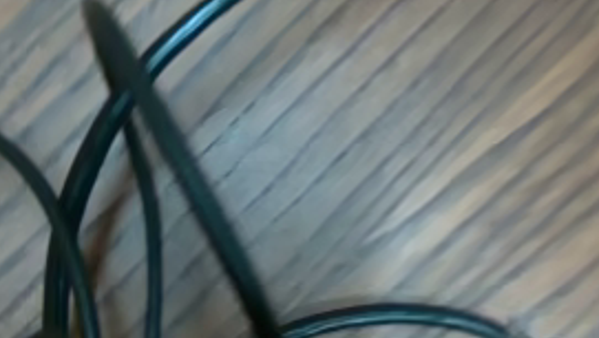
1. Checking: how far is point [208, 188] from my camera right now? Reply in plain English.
Somewhere near 0.174 m.
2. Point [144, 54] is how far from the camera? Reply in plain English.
I'd say 0.178 m.
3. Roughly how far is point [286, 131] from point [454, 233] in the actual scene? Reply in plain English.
My estimate is 0.048 m.
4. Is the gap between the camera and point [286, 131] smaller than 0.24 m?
Yes.
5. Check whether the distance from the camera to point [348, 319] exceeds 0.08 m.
Yes.
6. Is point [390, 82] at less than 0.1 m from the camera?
No.
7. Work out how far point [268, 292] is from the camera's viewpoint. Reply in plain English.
About 0.171 m.
